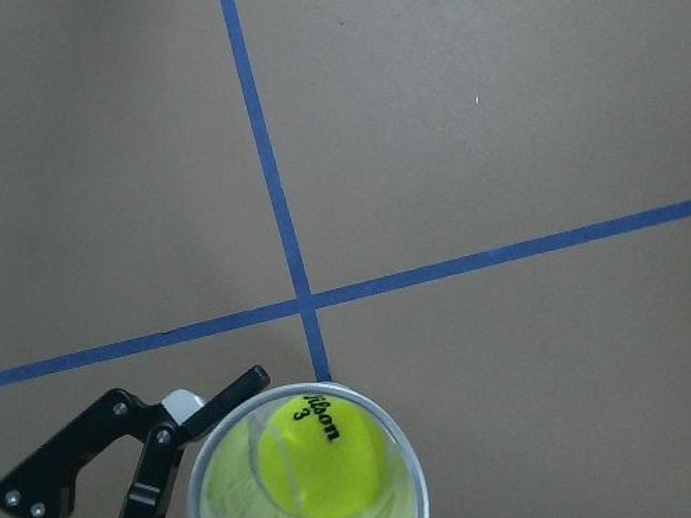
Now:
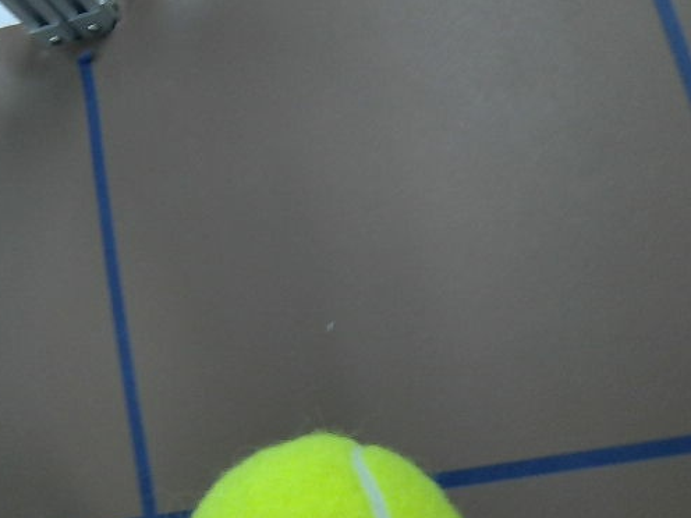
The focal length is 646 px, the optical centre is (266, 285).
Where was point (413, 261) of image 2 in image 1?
[551, 35]
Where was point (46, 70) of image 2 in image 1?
out of view
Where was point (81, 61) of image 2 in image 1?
out of view
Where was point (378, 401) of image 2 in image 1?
[529, 166]
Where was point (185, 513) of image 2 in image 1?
[343, 290]
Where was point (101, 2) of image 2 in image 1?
out of view
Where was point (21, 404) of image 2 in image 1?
[150, 204]
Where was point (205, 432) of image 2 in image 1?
[356, 212]
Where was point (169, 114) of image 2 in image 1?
out of view
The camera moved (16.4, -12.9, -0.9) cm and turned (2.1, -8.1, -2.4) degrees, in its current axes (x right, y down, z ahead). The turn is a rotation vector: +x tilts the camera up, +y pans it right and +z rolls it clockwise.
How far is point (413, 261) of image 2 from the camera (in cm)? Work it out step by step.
Match in image 1: (551, 35)
Lens distortion: small
With the camera's turn undone = (551, 35) rotated by (-2.1, 8.1, 2.4) degrees = (674, 58)
Disparity in x = 674 − 413 = 261 px
Pixels from centre = 674 − 266 = 408 px
Depth = (focal length × move right − pixels from centre × move ahead) / disparity = (646 × 16.4 − 408 × (-0.9)) / 261 = (10594.4 − (-367.2)) / 261 = 10961.6 / 261 = 42.0 cm
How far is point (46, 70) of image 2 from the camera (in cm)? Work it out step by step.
Match in image 1: out of view, so can't triangulate
Depth by eye ≈ 51.8 cm
